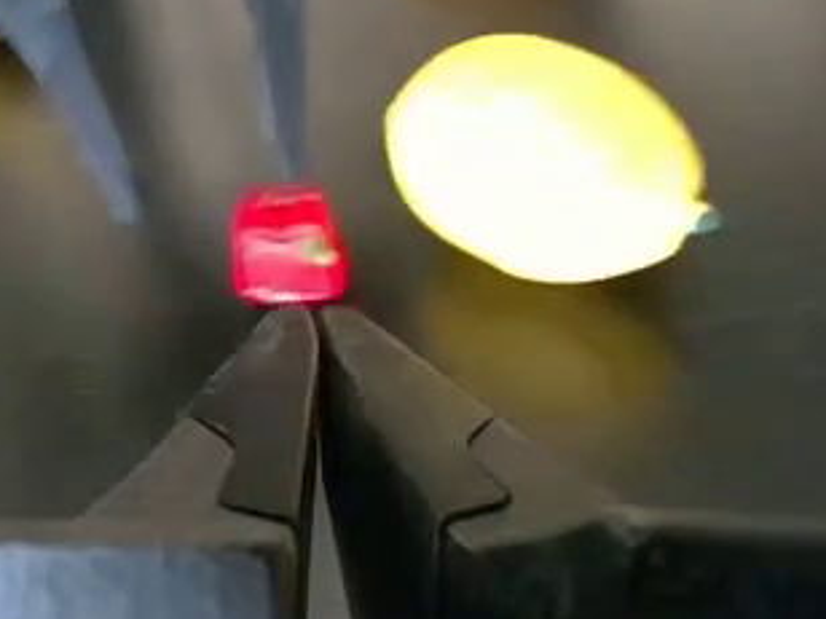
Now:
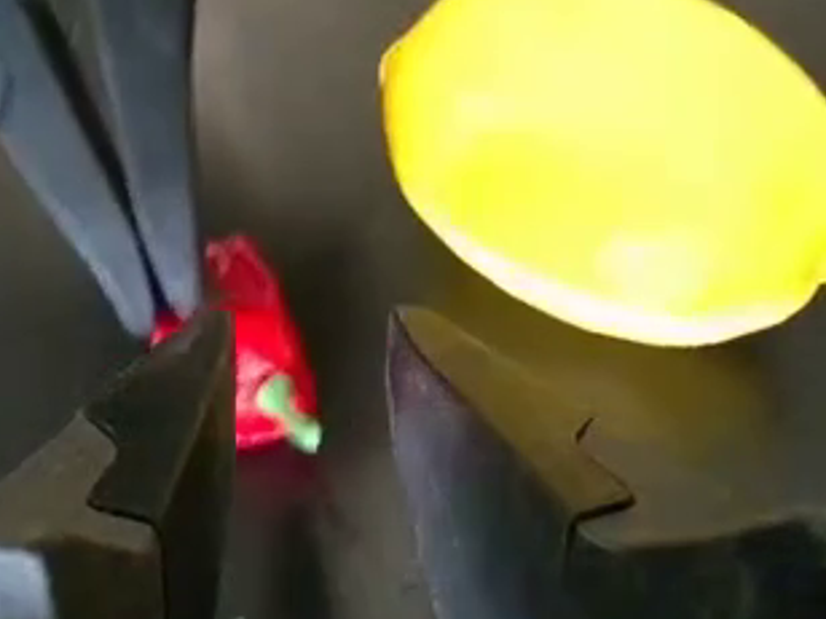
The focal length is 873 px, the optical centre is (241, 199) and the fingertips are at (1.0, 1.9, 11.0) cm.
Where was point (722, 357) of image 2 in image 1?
[628, 305]
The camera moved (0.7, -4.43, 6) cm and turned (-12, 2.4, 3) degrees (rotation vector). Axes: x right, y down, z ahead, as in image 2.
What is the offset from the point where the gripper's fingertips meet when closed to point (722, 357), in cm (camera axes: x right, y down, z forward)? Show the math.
Match in image 1: (628, 305)
Lens distortion: small
Without the rotation = (628, 305) rotated by (12, -2.4, -3) degrees = (585, 102)
Shift in y = 102 - 357 = -255 px
Pixels from centre = 102 - 199 = -97 px
Depth = (focal length * move down - pixels from centre * move ahead) / shift = (873 * (-4.43) - (-97) * 6) / (-255) = (-3867.39 - (-582)) / (-255) = -3285.39 / (-255) = 12.9 cm
Right of the camera = (x - centre x) * depth / focal length = (722 - 241) * 12.9 / 873 = 7.1 cm
Down from the camera = (y - centre y) * depth / focal length = (357 - 199) * 12.9 / 873 = 2.3 cm
From the fingertips = (right, down, depth) - fingertips = (7.1, 2.3, 12.9) - (1.0, 1.9, 11.0) = (6.1, 0.4, 1.9) cm
Is that point where the fingertips would close? no
